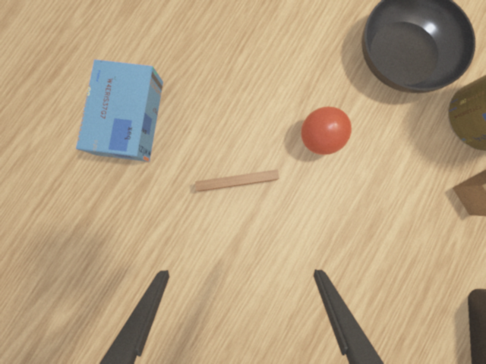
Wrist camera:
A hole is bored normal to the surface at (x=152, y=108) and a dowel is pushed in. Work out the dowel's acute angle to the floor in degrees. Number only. 0
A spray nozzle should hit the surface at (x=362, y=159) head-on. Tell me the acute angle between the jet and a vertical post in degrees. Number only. 0
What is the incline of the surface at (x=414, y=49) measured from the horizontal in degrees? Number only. 0
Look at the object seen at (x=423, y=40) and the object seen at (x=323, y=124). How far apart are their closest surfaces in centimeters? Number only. 4.9
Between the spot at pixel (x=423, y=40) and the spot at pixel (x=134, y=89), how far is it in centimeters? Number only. 27.0
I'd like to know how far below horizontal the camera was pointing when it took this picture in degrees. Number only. 84
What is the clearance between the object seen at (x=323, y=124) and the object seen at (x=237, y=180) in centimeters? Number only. 3.1
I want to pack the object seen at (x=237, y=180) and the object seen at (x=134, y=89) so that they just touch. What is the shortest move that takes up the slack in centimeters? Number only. 4.9
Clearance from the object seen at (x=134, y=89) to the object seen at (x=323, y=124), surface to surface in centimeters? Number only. 13.2
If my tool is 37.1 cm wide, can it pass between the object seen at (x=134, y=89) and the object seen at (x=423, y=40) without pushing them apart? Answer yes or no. no
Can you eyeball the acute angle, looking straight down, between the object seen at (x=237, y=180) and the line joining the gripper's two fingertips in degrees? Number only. 8
